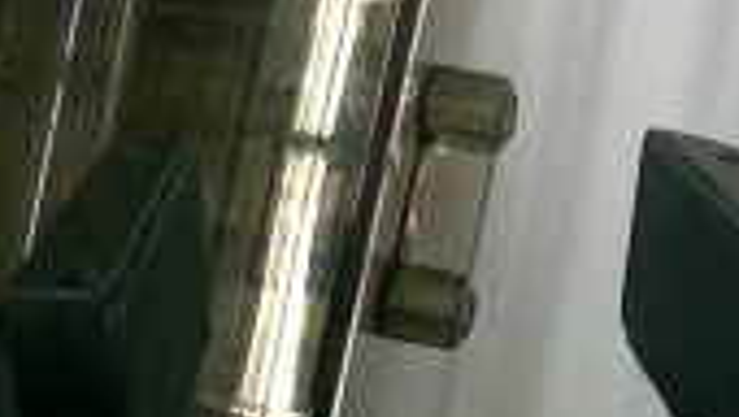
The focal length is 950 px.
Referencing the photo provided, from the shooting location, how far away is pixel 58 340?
75 millimetres

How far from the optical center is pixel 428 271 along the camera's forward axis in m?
0.119

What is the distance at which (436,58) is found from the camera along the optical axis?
4.83 inches

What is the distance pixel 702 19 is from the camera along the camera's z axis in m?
0.198

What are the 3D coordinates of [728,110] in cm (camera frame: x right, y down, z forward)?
(7.3, -2.0, 19.4)

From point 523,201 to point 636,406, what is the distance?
0.048 m

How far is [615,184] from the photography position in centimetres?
19.9

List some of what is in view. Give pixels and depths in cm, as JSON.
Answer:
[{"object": "small tinted handle", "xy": [445, 210], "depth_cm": 12.1}]

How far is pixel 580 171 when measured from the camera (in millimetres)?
202

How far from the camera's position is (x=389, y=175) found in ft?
0.380

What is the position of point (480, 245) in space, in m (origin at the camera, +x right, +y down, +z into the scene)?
(0.024, 0.008, 0.206)

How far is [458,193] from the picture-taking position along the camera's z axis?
12.2 cm
